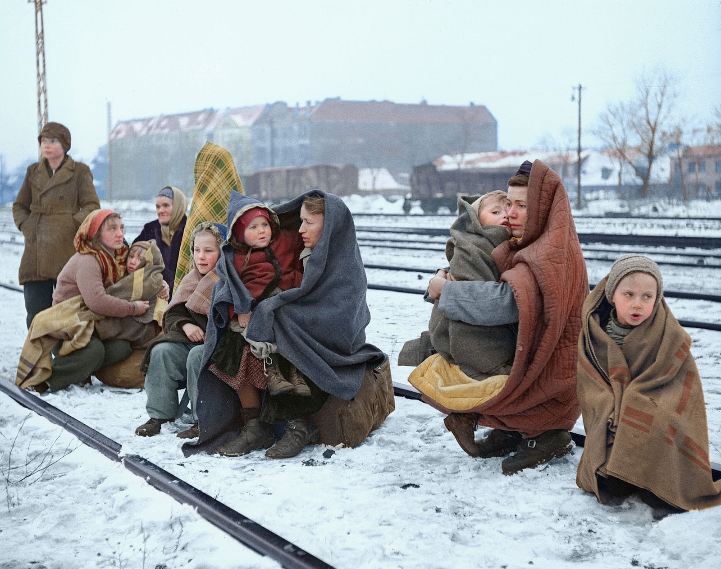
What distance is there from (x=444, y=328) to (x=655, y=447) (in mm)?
1234

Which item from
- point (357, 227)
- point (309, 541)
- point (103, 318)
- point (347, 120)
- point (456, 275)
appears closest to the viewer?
point (309, 541)

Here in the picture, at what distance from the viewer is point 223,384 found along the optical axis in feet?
15.2

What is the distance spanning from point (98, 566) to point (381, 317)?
18.2ft

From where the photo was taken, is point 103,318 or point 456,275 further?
point 103,318

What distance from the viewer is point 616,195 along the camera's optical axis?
4031 centimetres

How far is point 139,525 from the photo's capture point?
347 cm

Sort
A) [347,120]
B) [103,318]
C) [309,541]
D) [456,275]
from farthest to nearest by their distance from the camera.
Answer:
[347,120] > [103,318] > [456,275] > [309,541]

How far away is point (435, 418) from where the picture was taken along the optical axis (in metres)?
4.94

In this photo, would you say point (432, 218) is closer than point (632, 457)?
No

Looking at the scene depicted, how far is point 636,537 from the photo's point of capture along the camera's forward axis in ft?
10.5

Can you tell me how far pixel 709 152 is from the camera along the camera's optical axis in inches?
1316

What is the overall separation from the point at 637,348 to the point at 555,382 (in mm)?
542

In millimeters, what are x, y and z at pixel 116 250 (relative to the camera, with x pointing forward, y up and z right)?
(5945, 273, -1934)

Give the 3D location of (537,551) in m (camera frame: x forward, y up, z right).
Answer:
(3.14, -1.12, 0.74)

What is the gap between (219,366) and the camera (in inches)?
175

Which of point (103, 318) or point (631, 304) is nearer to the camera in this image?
point (631, 304)

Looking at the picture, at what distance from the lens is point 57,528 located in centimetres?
350

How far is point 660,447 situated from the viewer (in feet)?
10.9

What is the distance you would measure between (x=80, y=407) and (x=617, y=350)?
3.82 m

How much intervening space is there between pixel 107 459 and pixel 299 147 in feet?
184

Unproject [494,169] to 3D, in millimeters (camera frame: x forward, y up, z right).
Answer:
(35938, 5515, 6421)

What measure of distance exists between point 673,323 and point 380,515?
1.62 m
